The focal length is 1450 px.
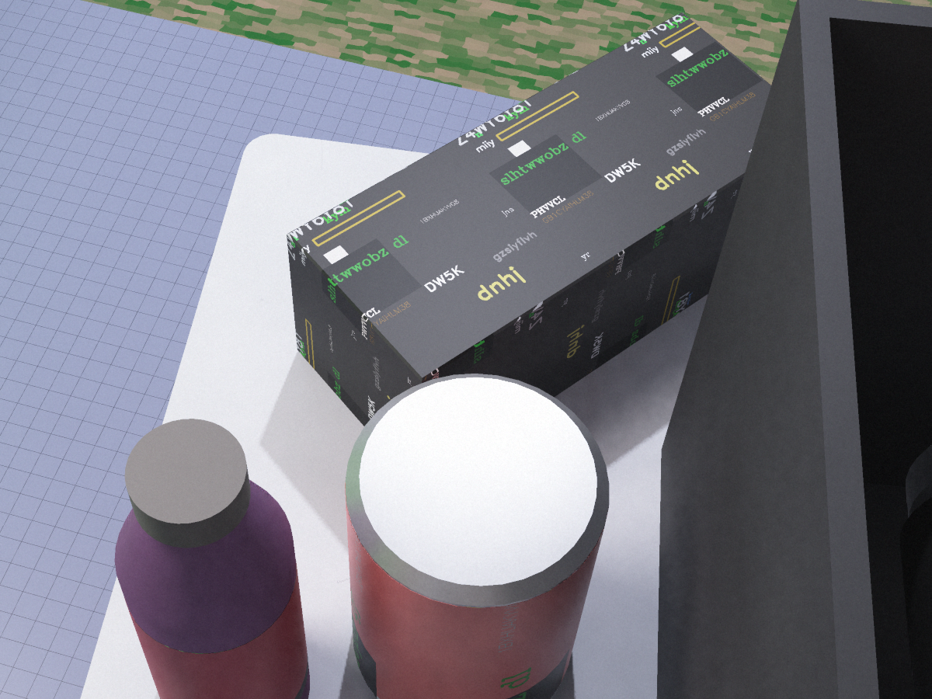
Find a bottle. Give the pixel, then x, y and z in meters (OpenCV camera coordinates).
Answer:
(210, 570), at (-0.066, 0.057, 0.372)

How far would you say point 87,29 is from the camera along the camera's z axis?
0.649 m

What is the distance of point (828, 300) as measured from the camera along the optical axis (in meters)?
0.303

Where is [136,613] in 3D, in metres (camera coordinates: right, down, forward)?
(-0.089, 0.071, 0.390)

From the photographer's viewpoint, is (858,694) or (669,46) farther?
(669,46)

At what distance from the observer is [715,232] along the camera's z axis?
0.540 m

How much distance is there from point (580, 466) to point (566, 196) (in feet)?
0.450

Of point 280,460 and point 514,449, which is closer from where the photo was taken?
point 514,449

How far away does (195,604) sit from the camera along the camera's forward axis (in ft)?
1.238

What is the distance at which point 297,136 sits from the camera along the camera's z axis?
24.35 inches

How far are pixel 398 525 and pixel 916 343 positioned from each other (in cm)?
18.0

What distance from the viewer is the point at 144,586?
0.379m

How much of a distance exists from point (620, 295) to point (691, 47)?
4.21 inches

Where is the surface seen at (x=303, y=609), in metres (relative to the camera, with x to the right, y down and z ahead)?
(-0.056, 0.089, 0.495)

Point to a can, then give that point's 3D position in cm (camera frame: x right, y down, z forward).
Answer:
[471,539], at (0.2, 5.1, 39.1)

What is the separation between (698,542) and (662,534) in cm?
8.4

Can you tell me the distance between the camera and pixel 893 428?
1.635 ft

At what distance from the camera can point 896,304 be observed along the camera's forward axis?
0.442 meters

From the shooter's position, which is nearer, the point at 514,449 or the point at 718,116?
the point at 514,449
